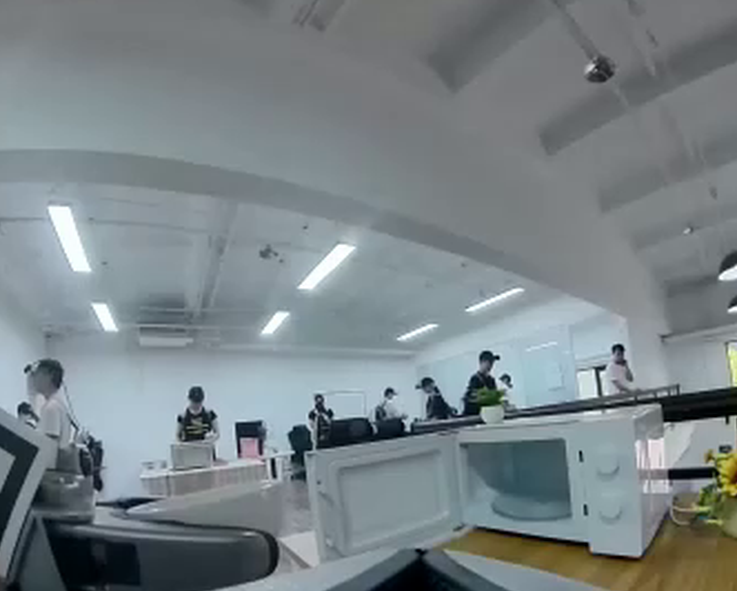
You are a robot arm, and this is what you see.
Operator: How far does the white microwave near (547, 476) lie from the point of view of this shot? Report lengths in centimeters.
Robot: 73.5 cm.
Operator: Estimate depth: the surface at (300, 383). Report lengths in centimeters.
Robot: 595.2 cm.
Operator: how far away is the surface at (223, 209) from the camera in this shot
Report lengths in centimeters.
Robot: 373.1 cm.
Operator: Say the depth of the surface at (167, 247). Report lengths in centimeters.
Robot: 413.9 cm.
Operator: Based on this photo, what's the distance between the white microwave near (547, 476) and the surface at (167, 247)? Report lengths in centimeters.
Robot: 467.4 cm.
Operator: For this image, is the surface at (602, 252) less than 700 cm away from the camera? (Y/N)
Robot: Y.
